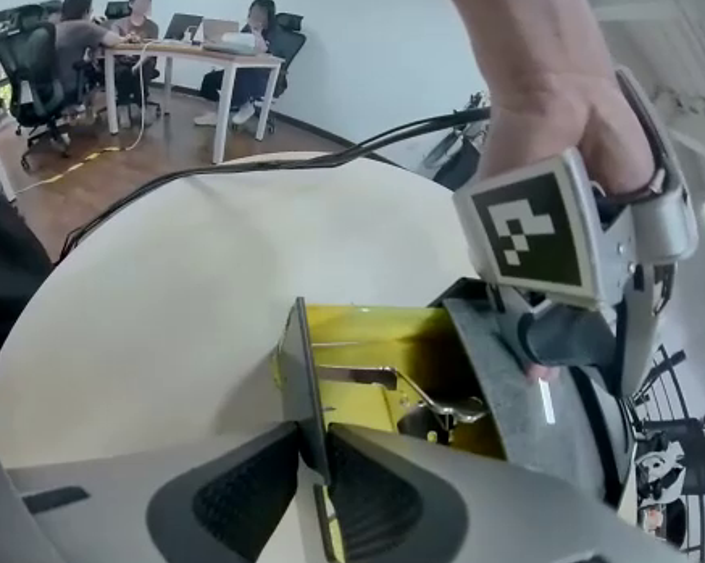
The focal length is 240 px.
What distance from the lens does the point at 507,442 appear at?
0.101 meters

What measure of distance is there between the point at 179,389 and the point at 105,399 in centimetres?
4.8

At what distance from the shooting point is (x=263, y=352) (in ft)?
0.493

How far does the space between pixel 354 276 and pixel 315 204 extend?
0.351 feet

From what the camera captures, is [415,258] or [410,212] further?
[410,212]

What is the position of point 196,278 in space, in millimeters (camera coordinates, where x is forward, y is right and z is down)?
(161, -118, -4)

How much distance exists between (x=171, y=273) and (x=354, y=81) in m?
2.964

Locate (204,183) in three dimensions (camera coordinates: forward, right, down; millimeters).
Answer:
(225, -157, -110)

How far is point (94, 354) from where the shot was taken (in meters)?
0.099

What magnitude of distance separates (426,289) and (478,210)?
0.553 ft

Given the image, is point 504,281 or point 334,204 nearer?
point 504,281

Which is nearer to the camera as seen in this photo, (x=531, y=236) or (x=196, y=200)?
(x=531, y=236)

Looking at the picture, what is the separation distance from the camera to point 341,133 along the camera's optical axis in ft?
8.679

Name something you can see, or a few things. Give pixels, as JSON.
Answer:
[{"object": "yellow box", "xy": [358, 333]}]

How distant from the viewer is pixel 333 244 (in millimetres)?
245

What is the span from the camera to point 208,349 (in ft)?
0.447

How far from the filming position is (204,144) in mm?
1682

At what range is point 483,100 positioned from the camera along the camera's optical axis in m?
2.053
